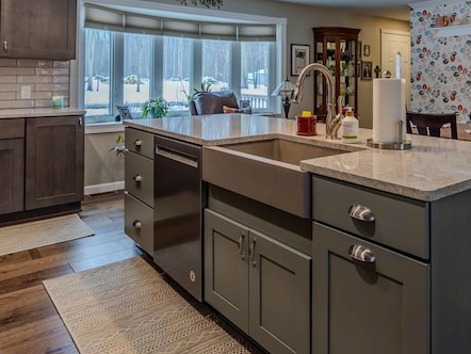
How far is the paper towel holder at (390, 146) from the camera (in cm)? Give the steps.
Edges: (366, 141), (411, 141)
True size ≈ 18.9 cm
Size in the image = 411 - 366 = 45 px
Focal length ≈ 440 px
Depth = focal length * true size / size in the image = 440 * 18.9 / 45 = 184.8 cm
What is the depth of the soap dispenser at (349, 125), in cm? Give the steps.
Edges: (350, 109), (349, 142)
True size ≈ 15.5 cm
Size in the image = sqrt((350 - 349)^2 + (142 - 109)^2) = 33 px
Depth = focal length * true size / size in the image = 440 * 15.5 / 33 = 206.7 cm
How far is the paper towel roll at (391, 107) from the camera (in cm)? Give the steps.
Edges: (389, 78), (388, 143)
True size ≈ 26.8 cm
Size in the image = sqrt((389 - 388)^2 + (143 - 78)^2) = 65 px
Depth = focal length * true size / size in the image = 440 * 26.8 / 65 = 181.4 cm
